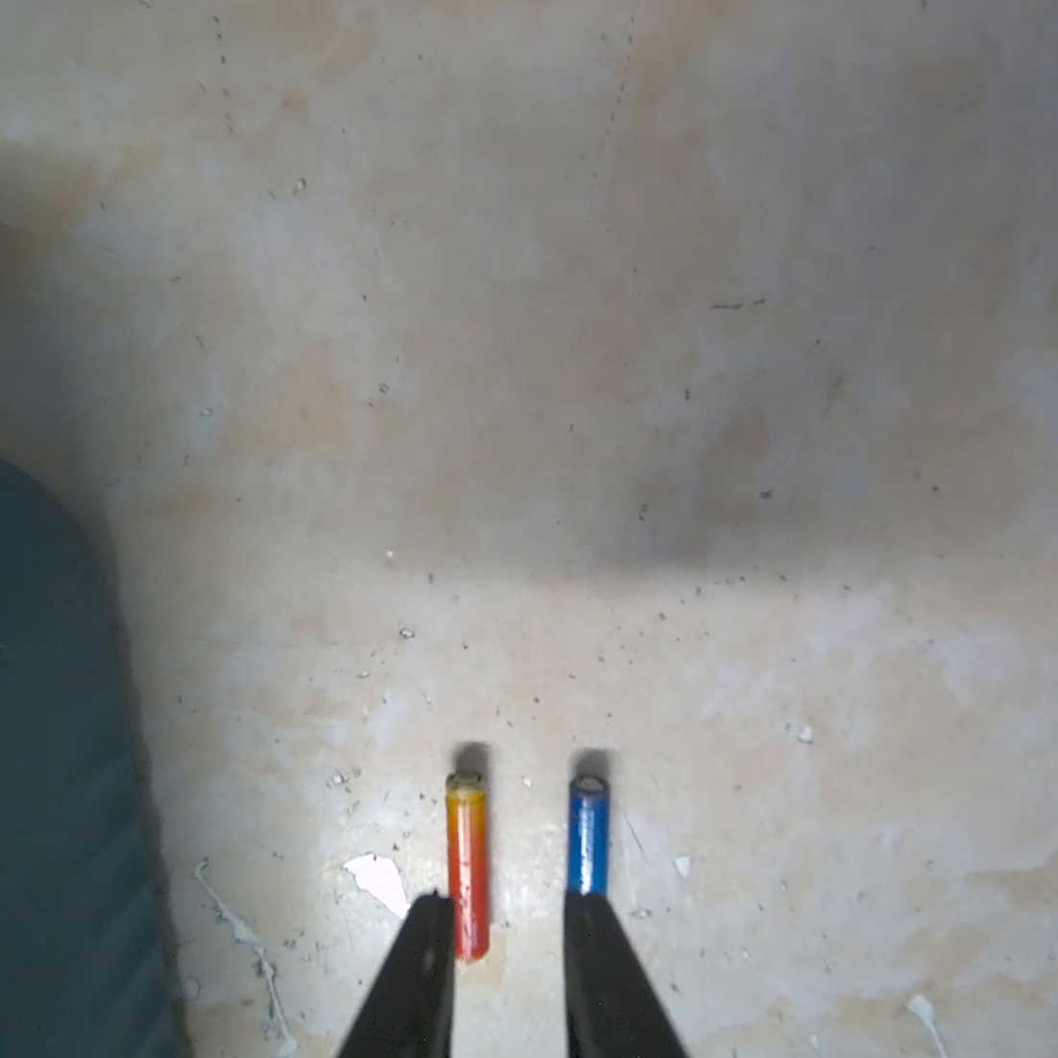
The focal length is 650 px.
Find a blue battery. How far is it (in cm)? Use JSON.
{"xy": [586, 789], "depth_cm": 15.5}
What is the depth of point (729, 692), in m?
0.158
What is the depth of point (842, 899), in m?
0.162
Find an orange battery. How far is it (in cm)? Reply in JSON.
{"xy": [464, 785], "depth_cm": 15.5}
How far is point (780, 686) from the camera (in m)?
0.157
